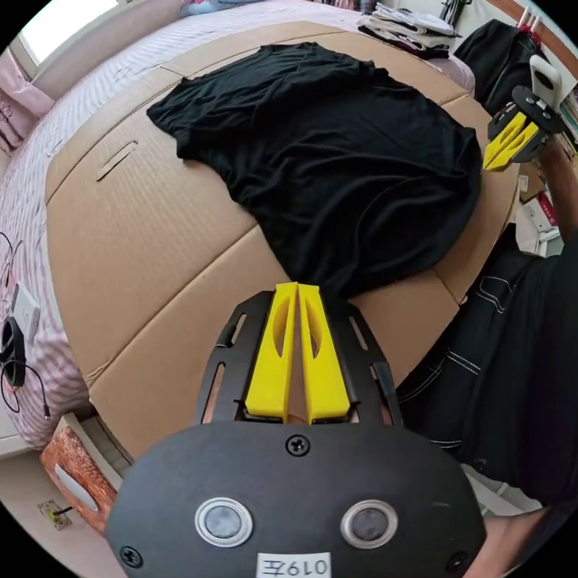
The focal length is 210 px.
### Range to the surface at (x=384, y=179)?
25.1 cm

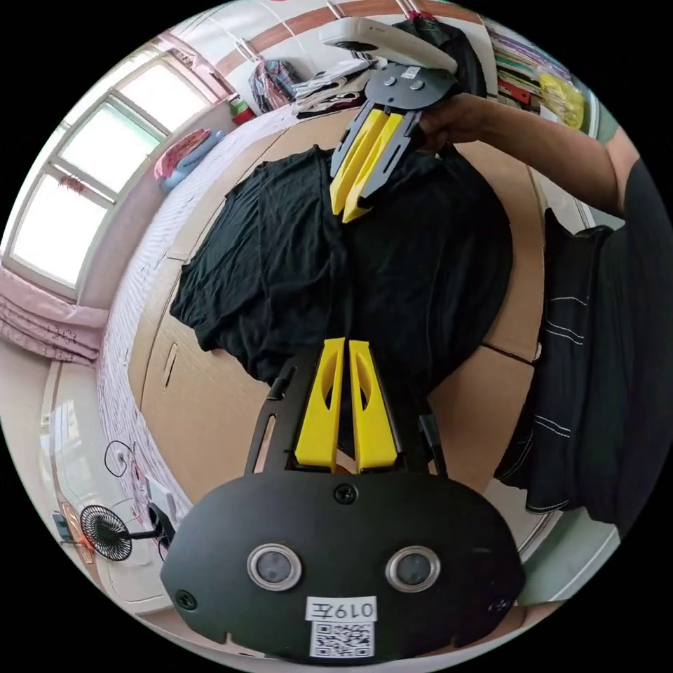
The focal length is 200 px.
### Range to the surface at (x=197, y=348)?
33.8 cm

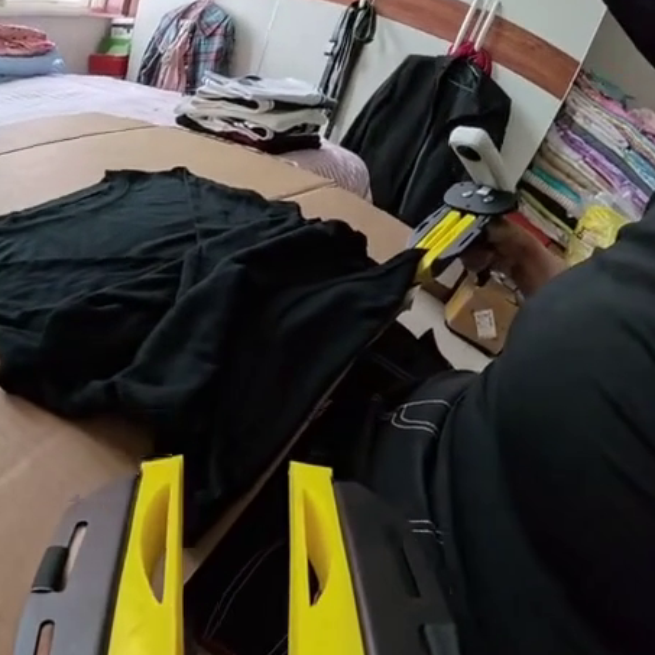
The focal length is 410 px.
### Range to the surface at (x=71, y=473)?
21.1 cm

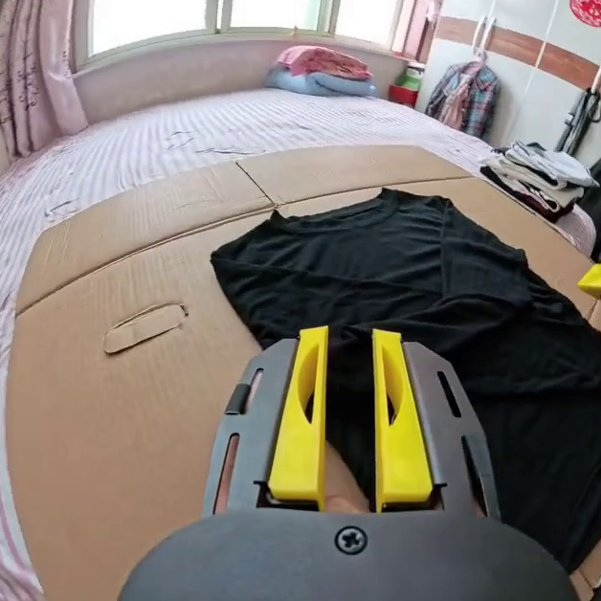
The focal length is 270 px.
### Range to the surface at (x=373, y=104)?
149.8 cm

